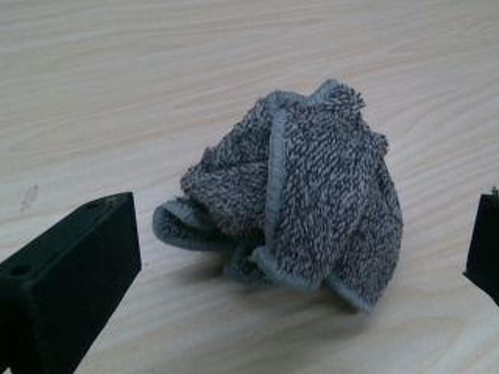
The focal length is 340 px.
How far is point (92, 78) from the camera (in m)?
0.237
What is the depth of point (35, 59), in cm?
24.2
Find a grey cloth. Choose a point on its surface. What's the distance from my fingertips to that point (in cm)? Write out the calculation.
Where the fingertips would meet: at (301, 209), depth ≈ 11.4 cm
Grey cloth: at (290, 203), depth ≈ 11.4 cm
Forward = object depth - fingertip depth = 11.4 - 11.4 = 0.0 cm
Right of the fingertips ≈ -0.4 cm
Down from the fingertips ≈ -0.2 cm
Total distance = √(forward² + right² + down²) = √(0.0² + (-0.4)² + (-0.2)²) = 0.4 cm
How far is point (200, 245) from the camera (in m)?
0.155
